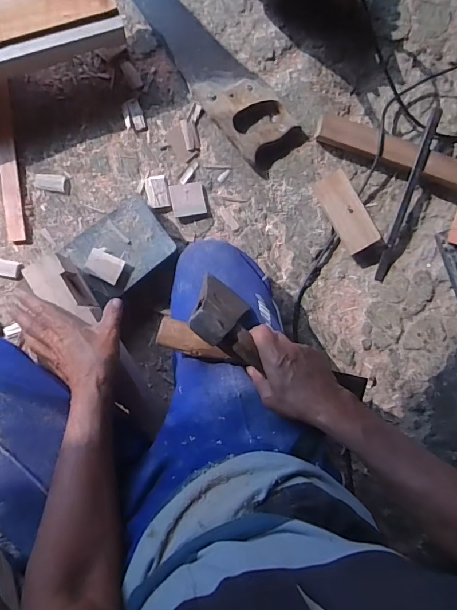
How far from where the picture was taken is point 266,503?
422 mm

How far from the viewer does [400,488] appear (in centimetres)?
46.2

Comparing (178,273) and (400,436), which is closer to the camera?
(400,436)

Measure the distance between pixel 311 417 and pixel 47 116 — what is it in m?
0.664

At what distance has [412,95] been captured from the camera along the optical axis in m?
0.806

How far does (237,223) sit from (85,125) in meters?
0.317

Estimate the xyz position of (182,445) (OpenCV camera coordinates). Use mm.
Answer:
(-54, 166, 501)

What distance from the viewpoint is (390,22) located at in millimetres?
781

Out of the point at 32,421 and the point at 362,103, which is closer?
the point at 32,421

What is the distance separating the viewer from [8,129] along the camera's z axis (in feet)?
2.390

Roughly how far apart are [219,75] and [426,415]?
73.8 centimetres

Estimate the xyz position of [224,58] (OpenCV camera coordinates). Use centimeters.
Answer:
(-0.7, -43.7, 75.5)

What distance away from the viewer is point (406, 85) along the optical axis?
800 millimetres

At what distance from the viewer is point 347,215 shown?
765 mm

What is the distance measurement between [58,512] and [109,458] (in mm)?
81

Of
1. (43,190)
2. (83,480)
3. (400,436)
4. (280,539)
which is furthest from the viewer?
(43,190)

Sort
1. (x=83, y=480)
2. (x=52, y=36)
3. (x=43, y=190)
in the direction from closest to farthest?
(x=83, y=480), (x=52, y=36), (x=43, y=190)

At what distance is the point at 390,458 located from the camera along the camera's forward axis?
1.530ft

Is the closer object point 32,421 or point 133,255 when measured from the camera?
point 32,421

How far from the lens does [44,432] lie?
49.2 centimetres

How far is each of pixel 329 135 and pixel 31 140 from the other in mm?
525

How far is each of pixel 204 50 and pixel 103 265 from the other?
42.0 centimetres

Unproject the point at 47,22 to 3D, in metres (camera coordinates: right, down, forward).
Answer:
(-0.272, -0.425, 0.641)
